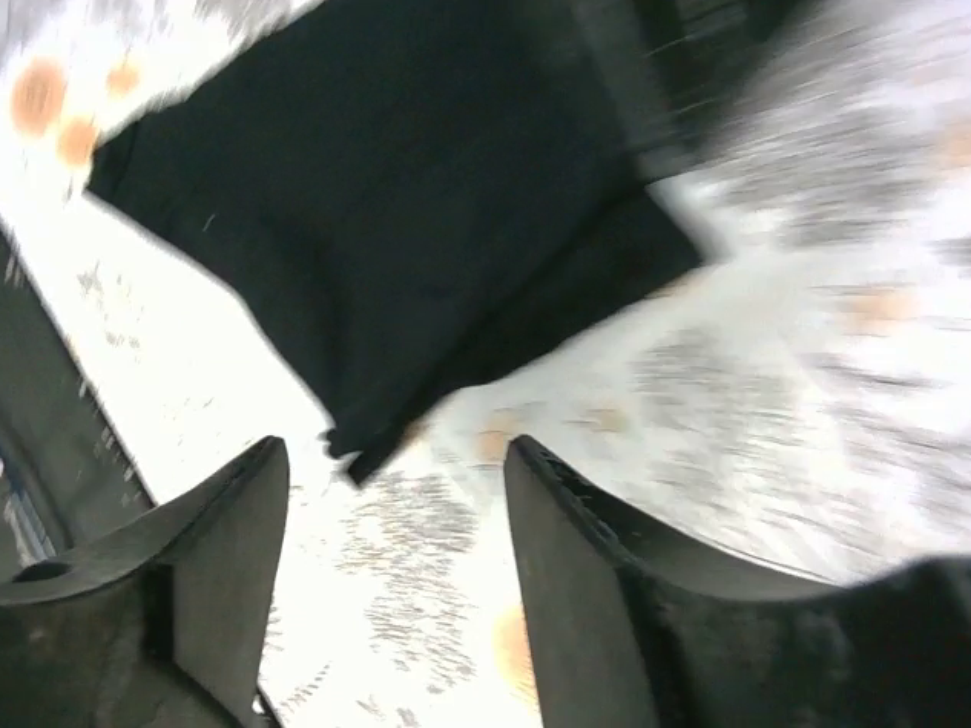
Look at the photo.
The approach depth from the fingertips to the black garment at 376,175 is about 6 in.
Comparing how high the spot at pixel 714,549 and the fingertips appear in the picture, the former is lower.
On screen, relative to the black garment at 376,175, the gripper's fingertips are lower.
